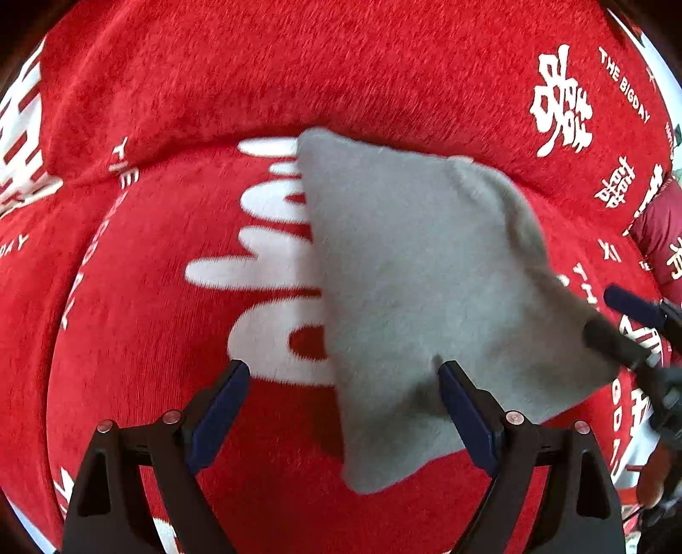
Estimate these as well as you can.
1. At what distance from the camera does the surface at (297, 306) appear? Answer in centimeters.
Around 17.0 cm.
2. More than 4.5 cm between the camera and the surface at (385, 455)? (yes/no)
Yes.
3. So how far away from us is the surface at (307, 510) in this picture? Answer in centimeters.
Maybe 10.5 cm.
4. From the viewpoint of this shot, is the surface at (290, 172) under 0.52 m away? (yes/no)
Yes.
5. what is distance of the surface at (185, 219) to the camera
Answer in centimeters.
Looks like 20.0 cm.
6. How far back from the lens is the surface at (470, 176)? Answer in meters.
The surface at (470, 176) sits about 0.217 m away.
